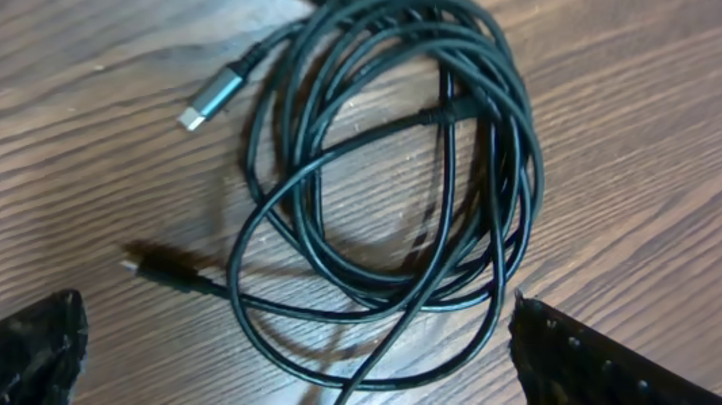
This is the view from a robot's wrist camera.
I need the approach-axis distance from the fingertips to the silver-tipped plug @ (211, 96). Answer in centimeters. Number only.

9.2

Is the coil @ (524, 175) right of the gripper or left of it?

right

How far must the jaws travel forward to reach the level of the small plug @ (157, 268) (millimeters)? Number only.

68

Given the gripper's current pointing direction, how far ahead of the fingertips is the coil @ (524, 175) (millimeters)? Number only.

94

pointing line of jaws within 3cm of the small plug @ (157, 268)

no

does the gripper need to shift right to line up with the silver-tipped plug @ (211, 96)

no

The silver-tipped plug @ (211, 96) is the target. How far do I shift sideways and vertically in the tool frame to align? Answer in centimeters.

3.6 to the left; 2.0 up

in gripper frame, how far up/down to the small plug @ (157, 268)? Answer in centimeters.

4.4 down

